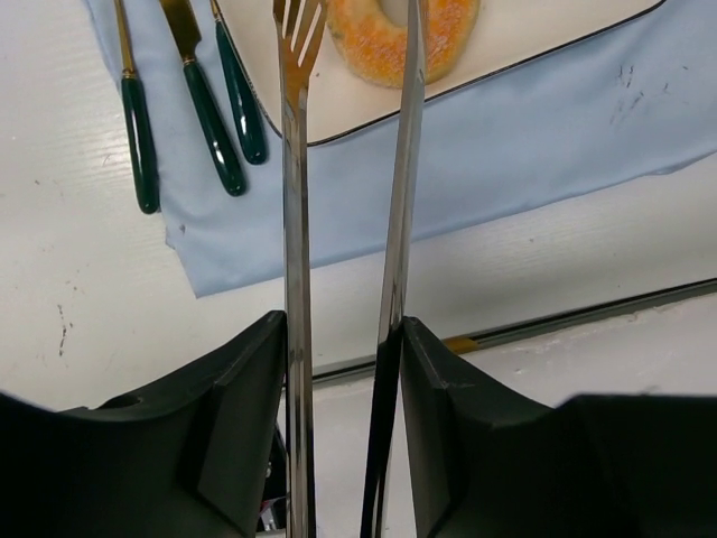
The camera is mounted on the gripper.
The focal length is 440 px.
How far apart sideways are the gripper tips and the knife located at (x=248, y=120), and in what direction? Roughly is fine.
left 6 cm
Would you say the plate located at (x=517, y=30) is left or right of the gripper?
right
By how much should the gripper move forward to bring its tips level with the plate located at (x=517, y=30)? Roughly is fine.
19 cm
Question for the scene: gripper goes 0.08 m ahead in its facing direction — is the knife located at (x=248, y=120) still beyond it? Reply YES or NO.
YES
